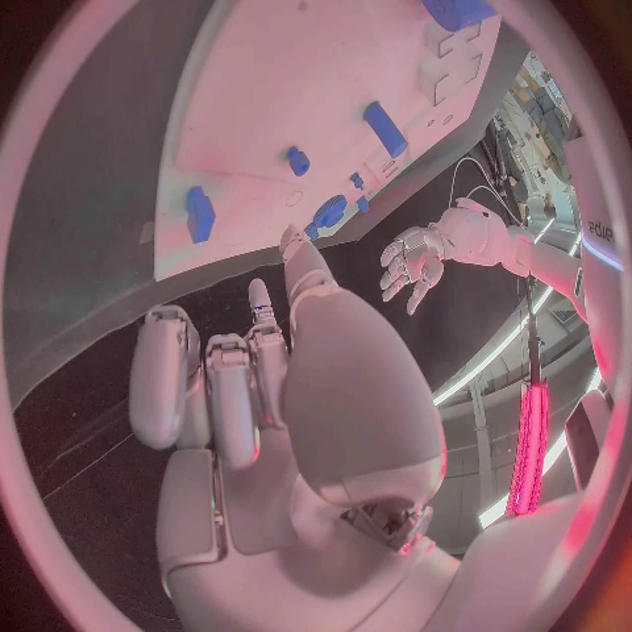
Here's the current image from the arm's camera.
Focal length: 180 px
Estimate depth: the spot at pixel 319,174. About 17.3 cm
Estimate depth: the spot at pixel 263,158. About 11.0 cm
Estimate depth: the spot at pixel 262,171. About 12.2 cm
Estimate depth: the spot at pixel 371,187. About 29.9 cm
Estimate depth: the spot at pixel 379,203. About 44.0 cm
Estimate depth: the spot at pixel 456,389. About 172.5 cm
